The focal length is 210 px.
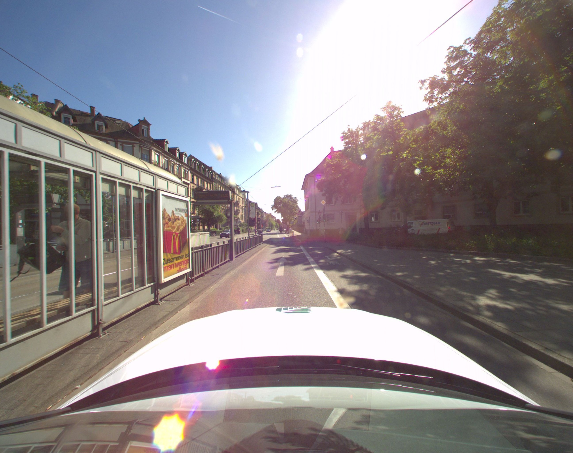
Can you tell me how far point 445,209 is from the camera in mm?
26797

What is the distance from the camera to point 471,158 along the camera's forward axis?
7.54 meters

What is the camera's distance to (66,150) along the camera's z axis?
2592 mm

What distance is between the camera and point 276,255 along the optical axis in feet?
40.6

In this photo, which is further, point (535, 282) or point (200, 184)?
point (200, 184)

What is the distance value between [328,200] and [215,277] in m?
24.3

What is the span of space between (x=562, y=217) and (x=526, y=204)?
2.82m

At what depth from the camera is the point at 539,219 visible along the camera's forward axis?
20481 mm

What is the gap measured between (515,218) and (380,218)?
13800mm

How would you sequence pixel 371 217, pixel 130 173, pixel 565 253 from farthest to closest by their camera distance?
pixel 371 217
pixel 565 253
pixel 130 173

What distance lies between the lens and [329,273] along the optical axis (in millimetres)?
7244

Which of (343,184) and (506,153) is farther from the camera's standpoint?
(343,184)

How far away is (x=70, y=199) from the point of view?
8.61 feet

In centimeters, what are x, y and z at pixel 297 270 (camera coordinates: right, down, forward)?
(23, 163, 779)

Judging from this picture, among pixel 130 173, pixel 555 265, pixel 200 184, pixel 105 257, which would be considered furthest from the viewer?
pixel 200 184

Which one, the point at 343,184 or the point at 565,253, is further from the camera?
the point at 343,184

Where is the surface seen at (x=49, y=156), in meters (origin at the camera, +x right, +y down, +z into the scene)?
(-2.69, -0.76, 2.39)

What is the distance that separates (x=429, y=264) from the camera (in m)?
7.45

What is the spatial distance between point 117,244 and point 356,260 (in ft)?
27.6

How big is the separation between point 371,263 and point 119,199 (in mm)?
8111

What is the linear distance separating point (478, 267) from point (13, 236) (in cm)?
950

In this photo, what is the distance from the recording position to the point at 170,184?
15.9ft

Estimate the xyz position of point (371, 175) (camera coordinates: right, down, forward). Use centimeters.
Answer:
(669, -404, 1767)
